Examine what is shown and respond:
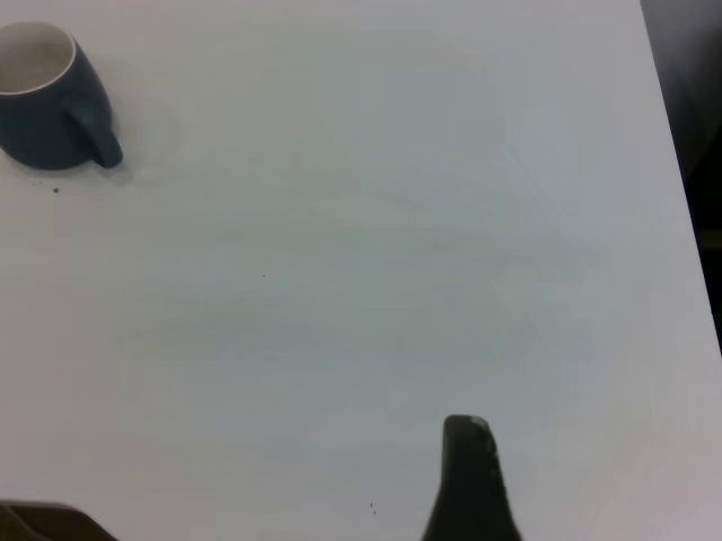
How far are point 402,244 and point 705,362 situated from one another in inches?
9.29

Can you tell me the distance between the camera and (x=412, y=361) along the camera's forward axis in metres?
0.494

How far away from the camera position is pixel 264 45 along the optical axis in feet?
2.094

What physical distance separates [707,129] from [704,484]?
0.734 m

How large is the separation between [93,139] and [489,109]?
0.330m

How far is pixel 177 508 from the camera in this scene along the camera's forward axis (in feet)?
1.452

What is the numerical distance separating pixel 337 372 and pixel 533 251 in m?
0.183

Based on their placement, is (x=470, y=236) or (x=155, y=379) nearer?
(x=155, y=379)

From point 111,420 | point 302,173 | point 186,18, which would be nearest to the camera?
point 111,420

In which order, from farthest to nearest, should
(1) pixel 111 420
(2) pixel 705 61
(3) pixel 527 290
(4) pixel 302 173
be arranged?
(2) pixel 705 61, (4) pixel 302 173, (3) pixel 527 290, (1) pixel 111 420

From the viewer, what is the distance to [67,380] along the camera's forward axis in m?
0.481

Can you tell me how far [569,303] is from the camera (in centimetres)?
51.9

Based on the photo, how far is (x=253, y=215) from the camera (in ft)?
1.802

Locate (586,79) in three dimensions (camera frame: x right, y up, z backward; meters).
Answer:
(0.210, 0.179, -0.628)

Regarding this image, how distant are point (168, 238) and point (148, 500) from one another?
0.198m

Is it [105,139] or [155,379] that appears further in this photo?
[105,139]

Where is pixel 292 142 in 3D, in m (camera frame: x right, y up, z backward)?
(-0.053, 0.114, -0.586)

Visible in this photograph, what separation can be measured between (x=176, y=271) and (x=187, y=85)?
18.9cm

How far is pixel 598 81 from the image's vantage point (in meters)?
0.626

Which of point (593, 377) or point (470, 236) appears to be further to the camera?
point (470, 236)

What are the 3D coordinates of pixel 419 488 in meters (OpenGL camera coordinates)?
(0.042, -0.140, -0.452)

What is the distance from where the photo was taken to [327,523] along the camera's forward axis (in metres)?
0.440

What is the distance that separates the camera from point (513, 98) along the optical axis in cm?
61.4
